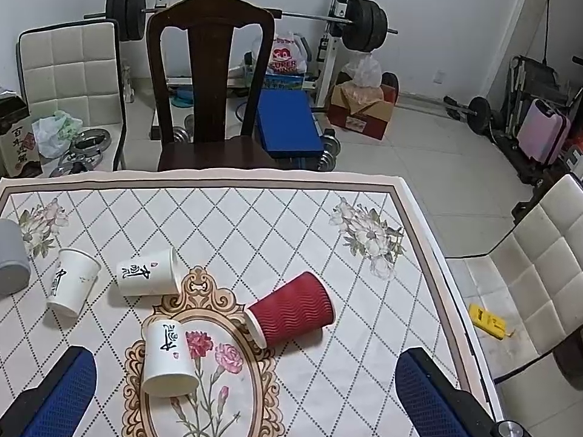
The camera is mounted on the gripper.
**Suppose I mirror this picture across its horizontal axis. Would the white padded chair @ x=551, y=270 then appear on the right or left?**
right

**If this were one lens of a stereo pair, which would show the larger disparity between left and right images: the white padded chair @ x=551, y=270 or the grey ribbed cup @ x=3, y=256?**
the grey ribbed cup

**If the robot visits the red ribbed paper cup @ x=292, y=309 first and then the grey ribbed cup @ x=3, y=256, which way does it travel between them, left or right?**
left

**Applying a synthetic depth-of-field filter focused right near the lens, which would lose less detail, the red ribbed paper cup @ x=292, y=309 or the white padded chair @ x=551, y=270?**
the red ribbed paper cup

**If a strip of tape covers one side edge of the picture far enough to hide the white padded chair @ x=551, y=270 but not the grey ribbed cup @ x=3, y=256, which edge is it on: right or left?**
right

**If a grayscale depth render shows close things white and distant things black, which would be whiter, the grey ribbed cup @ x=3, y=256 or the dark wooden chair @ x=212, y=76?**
the grey ribbed cup

